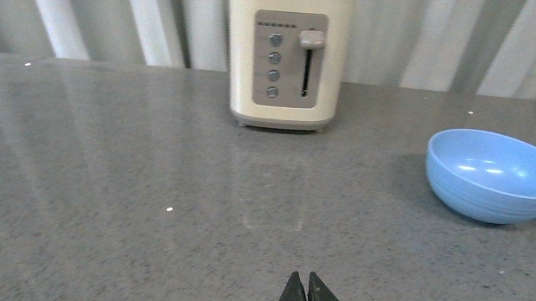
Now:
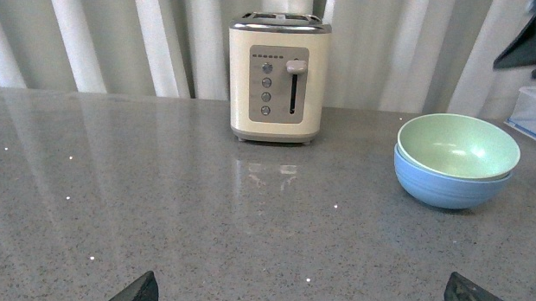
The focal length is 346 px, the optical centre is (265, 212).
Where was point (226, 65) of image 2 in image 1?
[226, 30]
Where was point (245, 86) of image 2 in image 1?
[248, 61]
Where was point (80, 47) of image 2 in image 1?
[55, 3]
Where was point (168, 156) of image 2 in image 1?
[156, 144]
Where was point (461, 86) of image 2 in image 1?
[499, 61]
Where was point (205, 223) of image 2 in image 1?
[197, 242]
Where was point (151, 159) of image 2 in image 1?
[136, 149]
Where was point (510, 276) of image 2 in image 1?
out of view
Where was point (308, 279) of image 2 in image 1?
out of view
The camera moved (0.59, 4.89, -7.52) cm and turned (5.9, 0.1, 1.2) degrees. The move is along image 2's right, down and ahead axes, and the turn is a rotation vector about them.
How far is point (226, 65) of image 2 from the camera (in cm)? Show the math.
Match in image 1: (226, 30)
Lens distortion: small
Corrected for the turn = (226, 30) rotated by (-5.9, -0.1, -1.2) degrees = (224, 74)
Shift in y = 74 - 65 = 9 px, too small to triangulate
Depth: about 74.7 cm
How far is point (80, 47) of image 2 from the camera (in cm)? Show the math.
Match in image 1: (55, 3)
Lens distortion: small
Corrected for the turn = (55, 3) rotated by (-5.9, -0.1, -1.2) degrees = (62, 53)
Shift in x = 62 - 80 = -18 px
Pixels from centre = 62 - 265 = -203 px
Depth = (focal length * move right - pixels from centre * move ahead) / shift = (346 * 0.59 - (-203) * (-7.52)) / (-18) = (204.14 - 1526.56) / (-18) = -1322.42 / (-18) = 73.5 cm
